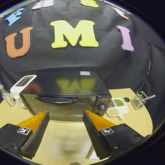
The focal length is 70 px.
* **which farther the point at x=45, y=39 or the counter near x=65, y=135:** The point at x=45, y=39
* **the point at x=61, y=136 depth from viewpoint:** 224 mm
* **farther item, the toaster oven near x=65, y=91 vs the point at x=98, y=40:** The point at x=98, y=40
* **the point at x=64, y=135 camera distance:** 233 mm
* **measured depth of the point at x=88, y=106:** 245 mm
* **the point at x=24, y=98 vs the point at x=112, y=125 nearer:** The point at x=112, y=125
